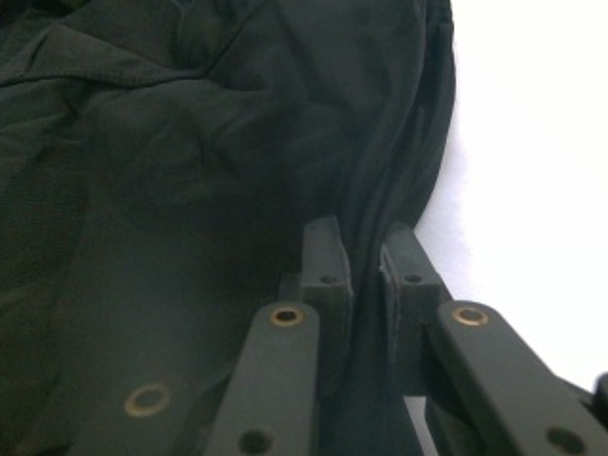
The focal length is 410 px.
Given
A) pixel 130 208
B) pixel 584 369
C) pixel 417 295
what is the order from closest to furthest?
pixel 417 295 < pixel 584 369 < pixel 130 208

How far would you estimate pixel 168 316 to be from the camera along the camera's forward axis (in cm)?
13.0

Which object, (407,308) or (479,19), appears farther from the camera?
(479,19)

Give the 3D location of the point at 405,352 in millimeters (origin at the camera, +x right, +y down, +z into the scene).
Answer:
(19, 24, 77)

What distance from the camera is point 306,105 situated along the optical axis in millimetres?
146

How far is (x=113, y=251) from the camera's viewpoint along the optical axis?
14.7 centimetres

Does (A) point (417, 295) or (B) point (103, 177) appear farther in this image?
(B) point (103, 177)

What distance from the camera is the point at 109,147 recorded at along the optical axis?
0.16 m

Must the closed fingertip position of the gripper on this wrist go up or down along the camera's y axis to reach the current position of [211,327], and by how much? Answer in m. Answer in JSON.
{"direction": "down", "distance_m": 0.024}

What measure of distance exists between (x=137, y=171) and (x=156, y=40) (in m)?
0.07

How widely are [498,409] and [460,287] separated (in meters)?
0.10

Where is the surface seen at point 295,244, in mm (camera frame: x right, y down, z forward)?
(-2, 5, 127)

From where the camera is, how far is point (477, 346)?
2.34 inches

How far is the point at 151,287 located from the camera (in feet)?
0.45

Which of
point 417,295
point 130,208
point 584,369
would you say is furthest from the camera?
point 130,208

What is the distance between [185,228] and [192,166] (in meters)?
0.02

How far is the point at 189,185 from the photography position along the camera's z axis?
0.485 feet

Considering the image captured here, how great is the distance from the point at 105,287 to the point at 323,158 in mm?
85

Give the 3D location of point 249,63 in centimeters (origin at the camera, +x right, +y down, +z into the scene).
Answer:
(-2.1, -6.6, 16.5)

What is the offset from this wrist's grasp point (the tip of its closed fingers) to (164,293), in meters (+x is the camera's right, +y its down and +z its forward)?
(-0.058, 0.015, 0.023)

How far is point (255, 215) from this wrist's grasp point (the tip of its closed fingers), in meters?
0.04

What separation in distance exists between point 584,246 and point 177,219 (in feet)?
0.46

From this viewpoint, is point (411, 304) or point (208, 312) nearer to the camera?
point (411, 304)

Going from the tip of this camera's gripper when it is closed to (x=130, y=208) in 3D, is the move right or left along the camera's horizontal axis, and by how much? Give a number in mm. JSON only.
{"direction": "left", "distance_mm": 76}

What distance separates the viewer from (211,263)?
0.14 metres

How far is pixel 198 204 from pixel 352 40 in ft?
0.27

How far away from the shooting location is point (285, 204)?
0.13m
